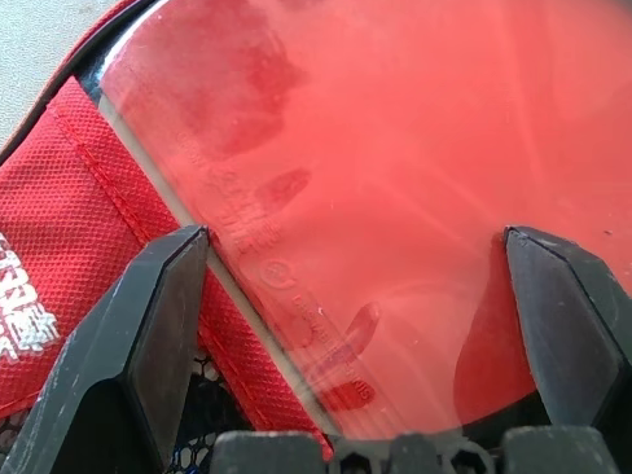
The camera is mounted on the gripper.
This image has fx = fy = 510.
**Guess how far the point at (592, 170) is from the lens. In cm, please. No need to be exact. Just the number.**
13

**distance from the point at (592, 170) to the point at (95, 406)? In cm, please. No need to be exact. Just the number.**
13

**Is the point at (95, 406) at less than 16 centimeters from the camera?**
yes

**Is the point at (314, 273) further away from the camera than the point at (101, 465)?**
yes

